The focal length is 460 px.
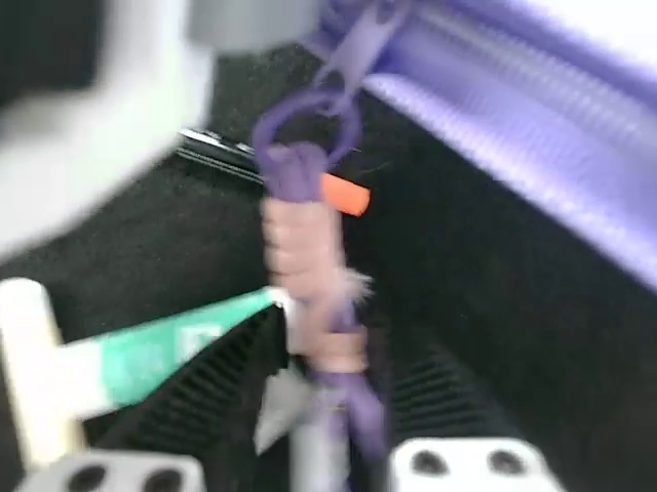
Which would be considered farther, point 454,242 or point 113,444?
point 454,242

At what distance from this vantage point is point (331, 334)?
4.68 inches

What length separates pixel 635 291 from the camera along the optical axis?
0.155 m

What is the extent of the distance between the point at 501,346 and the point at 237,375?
91mm

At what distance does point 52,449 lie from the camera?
0.413 ft

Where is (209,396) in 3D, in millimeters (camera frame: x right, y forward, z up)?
(-21, 89, -30)

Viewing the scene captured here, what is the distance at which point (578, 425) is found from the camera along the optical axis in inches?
5.81

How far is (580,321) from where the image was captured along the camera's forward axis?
15.1 centimetres

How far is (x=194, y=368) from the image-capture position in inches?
3.73

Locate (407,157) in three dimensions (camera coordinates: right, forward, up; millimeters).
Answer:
(28, 152, 27)

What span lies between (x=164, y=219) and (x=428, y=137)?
0.089 meters

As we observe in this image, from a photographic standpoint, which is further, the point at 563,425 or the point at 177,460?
the point at 563,425

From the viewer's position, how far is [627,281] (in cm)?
15.5

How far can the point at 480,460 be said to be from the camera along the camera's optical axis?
72 mm

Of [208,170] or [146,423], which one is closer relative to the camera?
[146,423]

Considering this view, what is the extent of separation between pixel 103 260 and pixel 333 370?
0.264 ft

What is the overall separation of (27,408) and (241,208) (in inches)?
3.20

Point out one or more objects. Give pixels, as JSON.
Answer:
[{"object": "zip pull cord", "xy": [306, 236]}]
